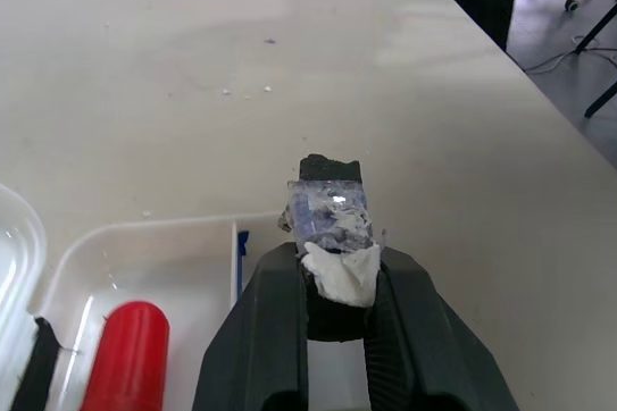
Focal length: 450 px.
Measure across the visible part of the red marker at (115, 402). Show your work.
True size ≈ 1.9 cm
Edge pixels: (84, 399), (162, 408)
Apparent size = √((162 − 84)² + (408 − 399)²) = 79 px
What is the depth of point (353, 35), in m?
0.278
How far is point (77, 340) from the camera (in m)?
0.130
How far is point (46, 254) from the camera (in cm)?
15.1
